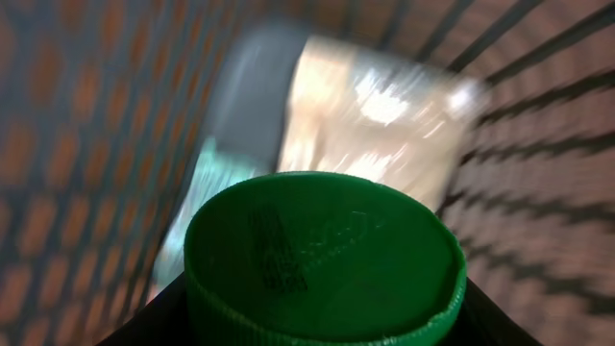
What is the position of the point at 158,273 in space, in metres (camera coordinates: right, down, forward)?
(-0.127, 0.084, 0.262)

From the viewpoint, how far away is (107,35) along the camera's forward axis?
0.154 meters

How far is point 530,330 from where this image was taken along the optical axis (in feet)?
0.505

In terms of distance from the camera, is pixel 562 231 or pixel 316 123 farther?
pixel 316 123

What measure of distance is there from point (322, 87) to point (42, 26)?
0.191 meters

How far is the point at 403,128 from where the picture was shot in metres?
0.265

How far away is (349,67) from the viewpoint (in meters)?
0.272

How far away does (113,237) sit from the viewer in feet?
0.696

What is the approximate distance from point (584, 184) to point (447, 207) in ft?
0.394

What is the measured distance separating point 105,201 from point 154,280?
4.13 inches

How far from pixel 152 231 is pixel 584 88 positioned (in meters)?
0.303

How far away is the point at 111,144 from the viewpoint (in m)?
0.183

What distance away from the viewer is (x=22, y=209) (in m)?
0.143

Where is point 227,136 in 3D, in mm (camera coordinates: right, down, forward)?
(-74, -34, 284)

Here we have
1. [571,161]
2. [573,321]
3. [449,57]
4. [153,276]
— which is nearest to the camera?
[573,321]

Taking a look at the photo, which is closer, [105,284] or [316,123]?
[105,284]

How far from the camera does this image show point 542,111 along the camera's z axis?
191mm

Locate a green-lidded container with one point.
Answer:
[322,255]
